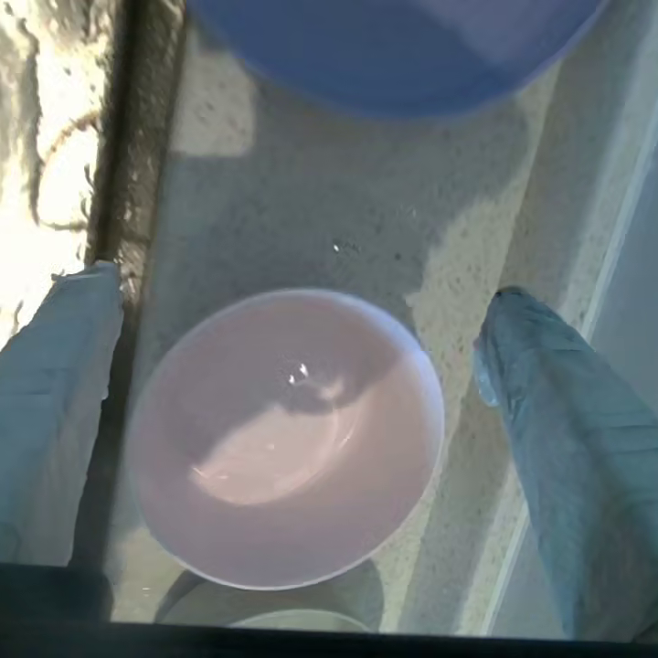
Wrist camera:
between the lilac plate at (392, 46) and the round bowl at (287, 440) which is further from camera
The round bowl.
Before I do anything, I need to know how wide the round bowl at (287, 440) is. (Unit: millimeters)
About 127 mm.
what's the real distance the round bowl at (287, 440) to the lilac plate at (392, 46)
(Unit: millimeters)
About 166 mm.
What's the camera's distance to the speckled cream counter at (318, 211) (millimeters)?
About 245 mm.
